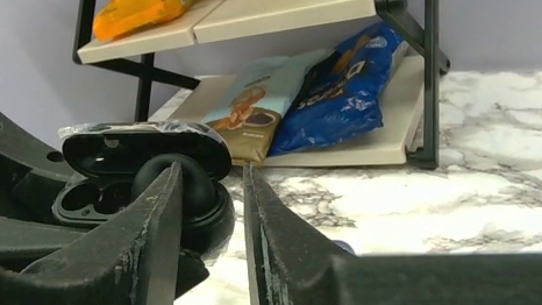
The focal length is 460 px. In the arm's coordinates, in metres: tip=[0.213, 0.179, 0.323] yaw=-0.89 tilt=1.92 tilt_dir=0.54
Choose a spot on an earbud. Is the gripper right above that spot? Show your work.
Earbud: at (207, 203)
Where the gripper would land: (217, 192)
Offset right in the picture ≈ -0.004 m
Offset up in the picture ≈ -0.003 m
Picture right, in the arm's axes = (cos(yaw), sin(yaw)) = (cos(-0.89), sin(-0.89)) = (0.629, -0.777)
Picture up, in the arm's axes = (-sin(yaw), cos(yaw)) = (0.777, 0.629)
Move = offset right × picture right + offset up × picture up = -0.004 × (0.629, -0.777) + (-0.003) × (0.777, 0.629) = (-0.005, 0.001) m
Goal = tip + move = (0.213, 0.179) + (-0.005, 0.001) = (0.208, 0.180) m
Length of the move = √((-0.005)² + 0.001²) = 0.005 m
Lined up (within 0.02 m)? 0.005 < 0.02, so yes
